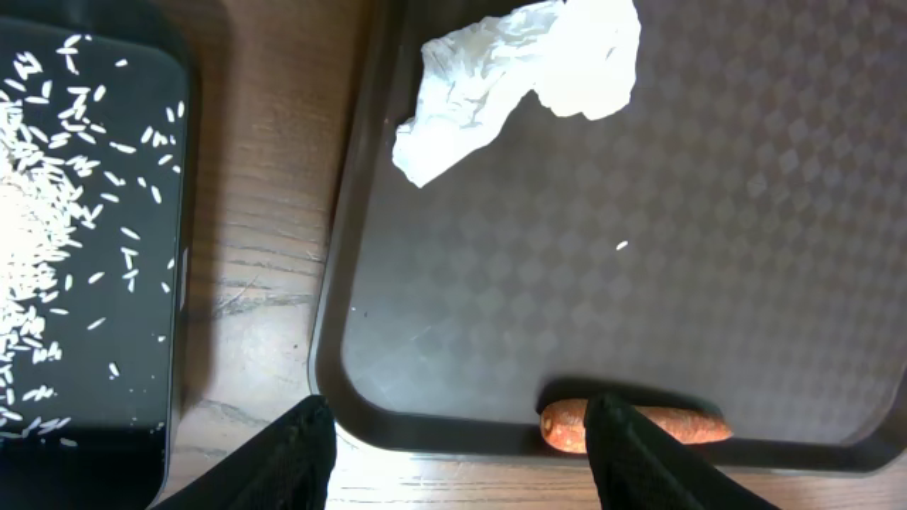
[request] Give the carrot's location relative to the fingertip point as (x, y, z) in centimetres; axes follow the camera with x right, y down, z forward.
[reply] 12.9, 6.1, 16.1
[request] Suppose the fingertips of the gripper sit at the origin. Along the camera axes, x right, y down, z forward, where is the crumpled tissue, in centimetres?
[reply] 2.5, -10.4, 8.7
